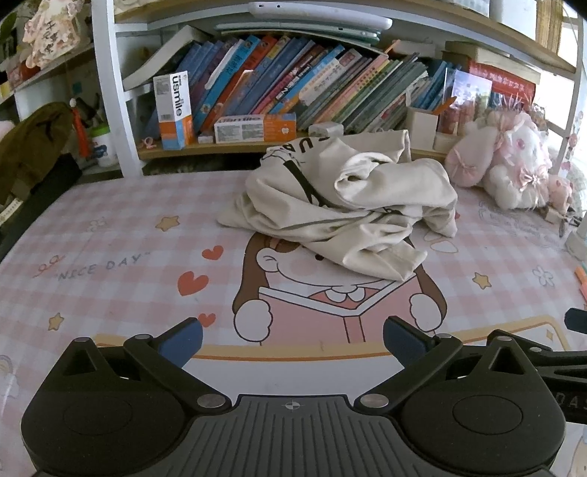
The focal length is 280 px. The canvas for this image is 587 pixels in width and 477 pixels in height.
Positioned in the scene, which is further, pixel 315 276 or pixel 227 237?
pixel 227 237

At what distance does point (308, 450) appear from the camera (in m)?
0.042

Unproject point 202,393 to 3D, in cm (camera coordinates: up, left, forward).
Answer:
(-3.9, 2.3, 6.0)

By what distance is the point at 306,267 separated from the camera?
11.01 inches

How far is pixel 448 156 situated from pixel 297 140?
26.9 cm

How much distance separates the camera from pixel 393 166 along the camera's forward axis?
0.302 meters

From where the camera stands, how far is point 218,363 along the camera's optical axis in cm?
19.5

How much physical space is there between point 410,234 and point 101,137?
0.622m

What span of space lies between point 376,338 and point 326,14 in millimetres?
410

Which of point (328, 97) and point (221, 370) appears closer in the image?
point (221, 370)

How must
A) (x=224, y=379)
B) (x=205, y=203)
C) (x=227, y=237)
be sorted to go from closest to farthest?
(x=224, y=379), (x=227, y=237), (x=205, y=203)

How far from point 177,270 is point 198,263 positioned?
0.025 m

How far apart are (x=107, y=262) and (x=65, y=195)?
33.0cm

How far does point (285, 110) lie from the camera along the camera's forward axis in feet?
1.589

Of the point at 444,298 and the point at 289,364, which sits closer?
the point at 289,364

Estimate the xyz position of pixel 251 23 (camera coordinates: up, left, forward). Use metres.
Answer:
(0.353, 0.069, 0.353)

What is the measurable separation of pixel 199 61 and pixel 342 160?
1.190ft

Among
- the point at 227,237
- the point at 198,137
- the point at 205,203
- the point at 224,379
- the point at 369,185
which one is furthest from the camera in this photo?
the point at 198,137

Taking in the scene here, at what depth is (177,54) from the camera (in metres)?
0.402

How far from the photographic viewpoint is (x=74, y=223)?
14.09 inches

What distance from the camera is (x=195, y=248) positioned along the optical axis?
0.992 feet

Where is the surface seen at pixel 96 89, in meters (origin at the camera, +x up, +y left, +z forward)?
(0.440, 0.566, 0.570)

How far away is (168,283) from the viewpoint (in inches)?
10.27
